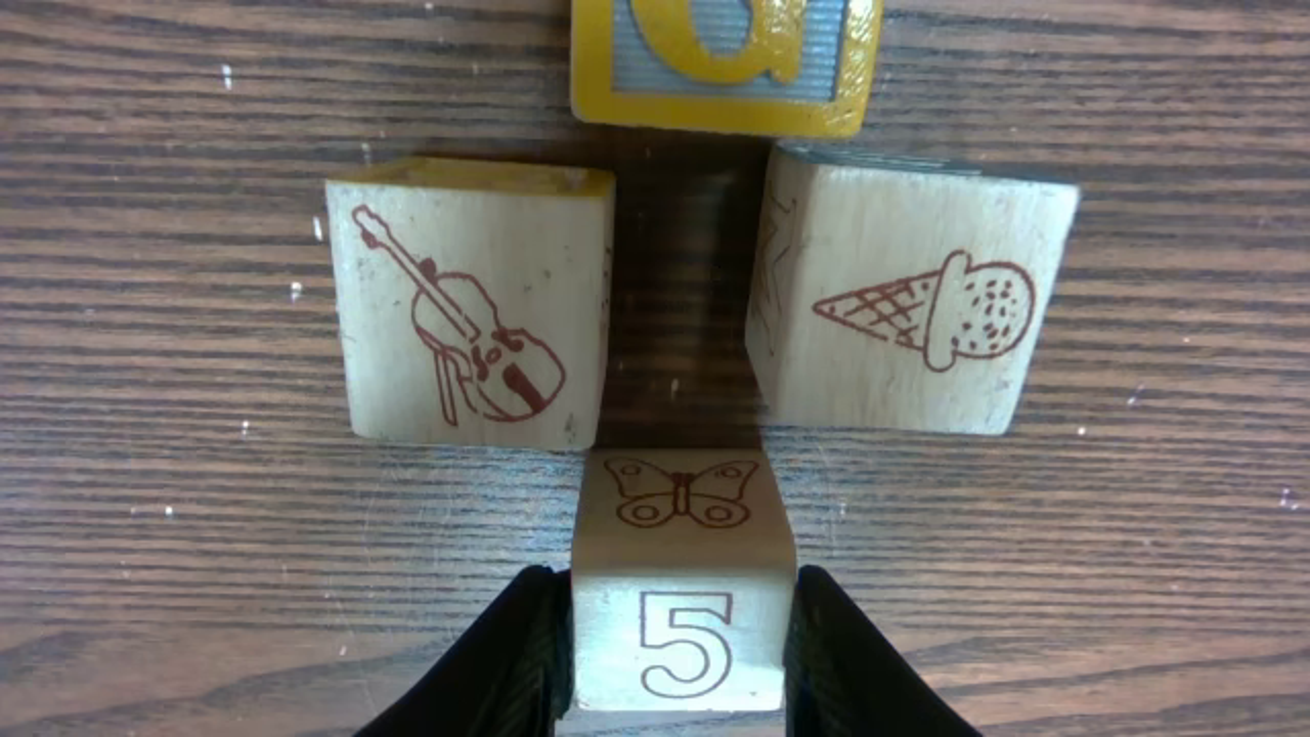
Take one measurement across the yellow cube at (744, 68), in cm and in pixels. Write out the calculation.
Physical span ≈ 3.0 cm
Opposite edges: (572, 68), (872, 68)
Apparent span = 872 − 572 = 300 px
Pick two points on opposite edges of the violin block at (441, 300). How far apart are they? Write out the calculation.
Physical span ≈ 3.0 cm
Opposite edges: (339, 296), (607, 309)
Apparent span = √((607 − 339)² + (309 − 296)²) = 268 px
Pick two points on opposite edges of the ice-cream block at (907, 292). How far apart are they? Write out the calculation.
Physical span ≈ 3.1 cm
Opposite edges: (888, 427), (926, 161)
Apparent span = √((926 − 888)² + (427 − 161)²) = 269 px
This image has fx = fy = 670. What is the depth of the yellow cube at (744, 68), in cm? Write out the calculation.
Depth = focal length × physical span / apparent span = 670 × 3.0 / 300 = 6.7 cm
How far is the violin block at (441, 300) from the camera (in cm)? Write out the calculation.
Depth = focal length × physical span / apparent span = 670 × 3.0 / 268 = 7.5 cm
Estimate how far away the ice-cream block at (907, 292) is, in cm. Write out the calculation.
Depth = focal length × physical span / apparent span = 670 × 3.1 / 269 = 7.7 cm
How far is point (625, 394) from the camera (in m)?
0.112
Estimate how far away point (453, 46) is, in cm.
9.1
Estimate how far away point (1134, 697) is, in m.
0.139
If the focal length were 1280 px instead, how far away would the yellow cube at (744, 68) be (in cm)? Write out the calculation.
Depth = focal length × physical span / apparent span = 1280 × 3.0 / 300 = 12.8 cm
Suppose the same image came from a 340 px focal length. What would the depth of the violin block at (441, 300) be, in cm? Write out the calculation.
Depth = focal length × physical span / apparent span = 340 × 3.0 / 268 = 3.8 cm
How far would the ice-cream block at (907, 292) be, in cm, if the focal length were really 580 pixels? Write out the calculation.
Depth = focal length × physical span / apparent span = 580 × 3.1 / 269 = 6.7 cm
